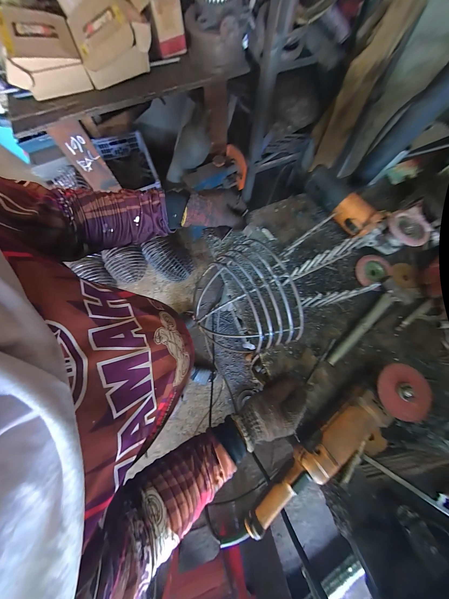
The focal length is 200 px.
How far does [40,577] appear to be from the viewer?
11.2cm

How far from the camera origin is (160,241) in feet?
4.276

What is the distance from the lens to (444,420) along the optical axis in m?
0.325

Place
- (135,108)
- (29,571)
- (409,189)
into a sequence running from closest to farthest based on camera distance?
(29,571), (409,189), (135,108)

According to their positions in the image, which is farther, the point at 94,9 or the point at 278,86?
the point at 278,86

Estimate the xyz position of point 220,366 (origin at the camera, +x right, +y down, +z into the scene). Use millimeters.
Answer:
(-23, 429, 1265)

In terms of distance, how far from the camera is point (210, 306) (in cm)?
134.3

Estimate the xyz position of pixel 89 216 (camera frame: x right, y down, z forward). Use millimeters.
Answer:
(-218, -135, 320)

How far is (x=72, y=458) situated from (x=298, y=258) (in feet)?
1.627

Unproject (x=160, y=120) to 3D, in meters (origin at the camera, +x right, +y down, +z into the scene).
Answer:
(-0.453, -1.255, 1.386)

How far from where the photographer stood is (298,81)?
94.9cm

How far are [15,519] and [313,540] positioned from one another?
167.0 cm

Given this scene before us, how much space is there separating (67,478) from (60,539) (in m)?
0.034

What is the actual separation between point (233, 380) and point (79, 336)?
45.84 inches

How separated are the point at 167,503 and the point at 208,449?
3.20 inches

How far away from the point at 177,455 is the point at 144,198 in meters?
0.433

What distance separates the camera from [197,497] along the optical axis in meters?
0.291

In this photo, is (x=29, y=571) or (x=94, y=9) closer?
(x=29, y=571)

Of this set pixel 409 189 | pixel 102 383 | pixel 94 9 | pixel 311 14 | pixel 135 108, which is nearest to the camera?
pixel 102 383

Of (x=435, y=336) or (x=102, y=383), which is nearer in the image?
(x=102, y=383)

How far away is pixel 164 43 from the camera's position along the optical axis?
2.547 ft

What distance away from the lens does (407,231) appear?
1.341 ft

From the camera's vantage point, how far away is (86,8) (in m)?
0.696
